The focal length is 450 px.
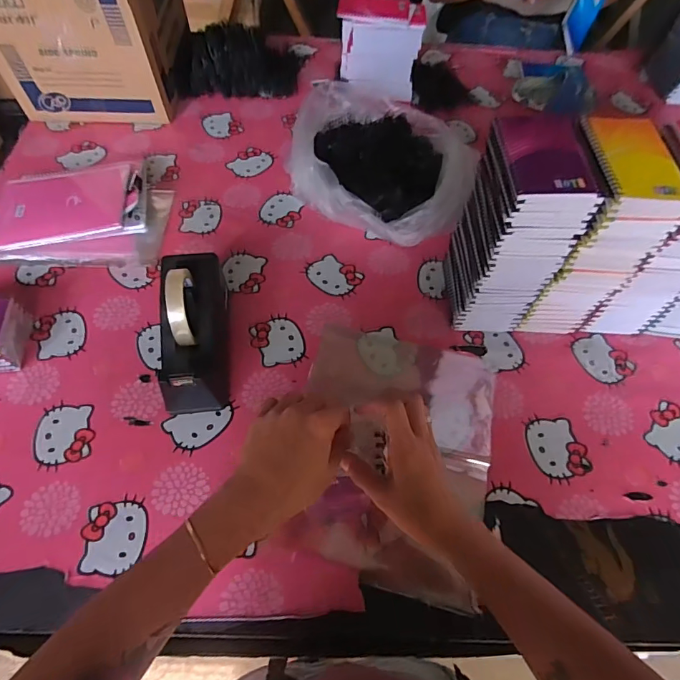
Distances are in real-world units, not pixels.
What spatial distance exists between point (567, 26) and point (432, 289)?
68.0 centimetres

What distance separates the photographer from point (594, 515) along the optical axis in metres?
0.550

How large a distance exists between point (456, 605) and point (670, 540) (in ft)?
0.916

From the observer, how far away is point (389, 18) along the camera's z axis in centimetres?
84.3

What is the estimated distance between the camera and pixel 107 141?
0.906m

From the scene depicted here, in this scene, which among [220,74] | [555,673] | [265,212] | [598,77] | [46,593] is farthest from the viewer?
[598,77]

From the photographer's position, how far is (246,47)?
36.60 inches

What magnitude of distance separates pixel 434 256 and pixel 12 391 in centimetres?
65.5

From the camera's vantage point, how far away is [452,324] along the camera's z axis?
687 mm

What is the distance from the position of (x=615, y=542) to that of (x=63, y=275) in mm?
867

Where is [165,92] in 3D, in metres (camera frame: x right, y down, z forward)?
(-0.347, -0.492, 0.894)

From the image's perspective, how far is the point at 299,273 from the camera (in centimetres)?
73.0

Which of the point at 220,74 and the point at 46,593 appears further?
the point at 220,74

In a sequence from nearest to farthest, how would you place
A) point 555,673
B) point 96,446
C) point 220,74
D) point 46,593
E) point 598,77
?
point 555,673, point 46,593, point 96,446, point 220,74, point 598,77

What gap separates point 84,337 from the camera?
662mm

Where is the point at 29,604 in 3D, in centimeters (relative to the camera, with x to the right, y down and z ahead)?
(-33.3, 28.4, 48.3)

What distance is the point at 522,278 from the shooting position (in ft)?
1.877

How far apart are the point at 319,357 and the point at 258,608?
31.7 cm

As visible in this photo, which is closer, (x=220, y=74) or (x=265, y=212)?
(x=265, y=212)

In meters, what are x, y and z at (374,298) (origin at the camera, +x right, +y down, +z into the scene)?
(0.054, -0.065, 0.709)

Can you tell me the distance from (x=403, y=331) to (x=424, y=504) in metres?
0.330

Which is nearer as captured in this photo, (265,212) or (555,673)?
(555,673)

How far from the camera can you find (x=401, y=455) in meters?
0.398
